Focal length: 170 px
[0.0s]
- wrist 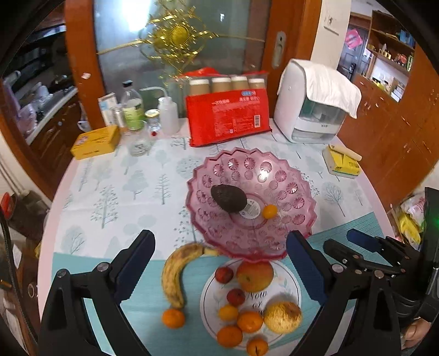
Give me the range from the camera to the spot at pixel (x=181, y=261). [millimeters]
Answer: ~279 mm
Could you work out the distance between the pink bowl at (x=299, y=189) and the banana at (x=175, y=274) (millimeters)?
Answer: ~322 mm
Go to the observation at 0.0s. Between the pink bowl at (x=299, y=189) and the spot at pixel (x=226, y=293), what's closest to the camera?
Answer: the spot at pixel (x=226, y=293)
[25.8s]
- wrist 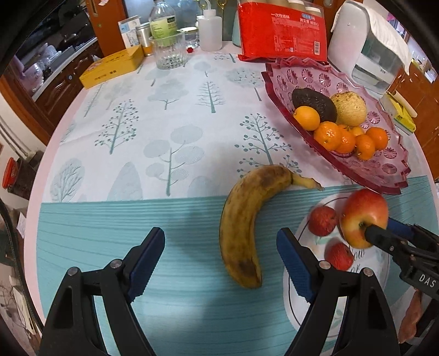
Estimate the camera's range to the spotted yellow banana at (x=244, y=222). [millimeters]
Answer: ~144 mm
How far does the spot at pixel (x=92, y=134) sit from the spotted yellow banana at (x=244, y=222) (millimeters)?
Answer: ~294 mm
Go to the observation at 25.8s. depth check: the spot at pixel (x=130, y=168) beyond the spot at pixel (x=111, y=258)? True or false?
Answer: true
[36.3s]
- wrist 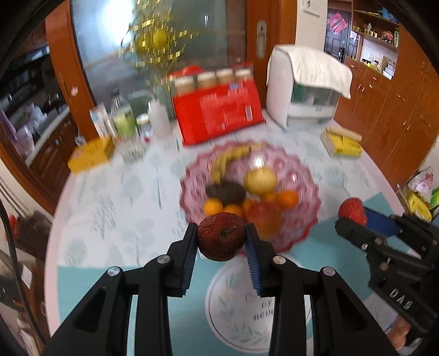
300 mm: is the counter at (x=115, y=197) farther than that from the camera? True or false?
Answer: true
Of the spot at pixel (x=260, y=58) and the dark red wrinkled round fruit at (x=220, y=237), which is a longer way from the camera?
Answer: the spot at pixel (x=260, y=58)
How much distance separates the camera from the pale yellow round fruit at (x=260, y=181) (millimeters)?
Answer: ~323 mm
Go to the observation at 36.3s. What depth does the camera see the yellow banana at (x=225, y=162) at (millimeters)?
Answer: ~342 mm
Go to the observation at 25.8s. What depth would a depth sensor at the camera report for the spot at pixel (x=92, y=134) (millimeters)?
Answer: ~233 mm
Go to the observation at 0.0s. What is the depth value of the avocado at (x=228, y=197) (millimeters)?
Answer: ~335 mm
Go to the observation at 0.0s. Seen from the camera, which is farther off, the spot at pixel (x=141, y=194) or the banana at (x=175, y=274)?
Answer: the spot at pixel (x=141, y=194)
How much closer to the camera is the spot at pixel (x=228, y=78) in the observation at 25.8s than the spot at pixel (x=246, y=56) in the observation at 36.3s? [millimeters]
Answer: 197 mm
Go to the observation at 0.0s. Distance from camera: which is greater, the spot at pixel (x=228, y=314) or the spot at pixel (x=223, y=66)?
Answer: the spot at pixel (x=223, y=66)
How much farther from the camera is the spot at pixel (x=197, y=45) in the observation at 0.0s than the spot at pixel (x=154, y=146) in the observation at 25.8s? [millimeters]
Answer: 200 mm
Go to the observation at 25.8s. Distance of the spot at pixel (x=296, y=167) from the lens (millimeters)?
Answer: ~200 mm
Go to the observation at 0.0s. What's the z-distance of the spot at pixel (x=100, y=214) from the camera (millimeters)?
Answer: ~346 mm
